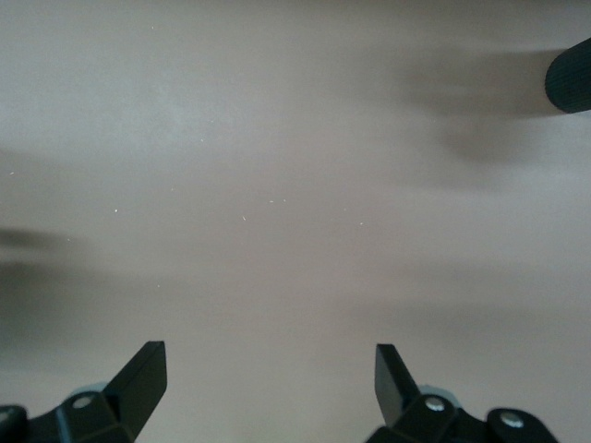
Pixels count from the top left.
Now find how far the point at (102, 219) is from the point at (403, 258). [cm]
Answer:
51.4
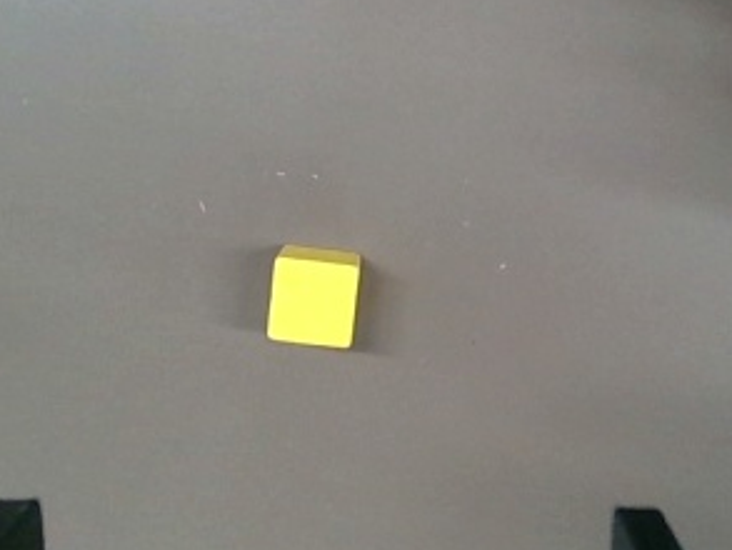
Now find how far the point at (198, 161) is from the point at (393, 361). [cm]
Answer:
17.7
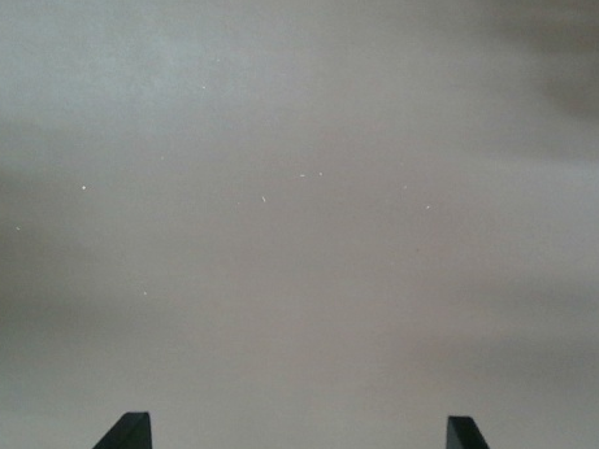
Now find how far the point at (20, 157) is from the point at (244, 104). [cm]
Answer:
28.5
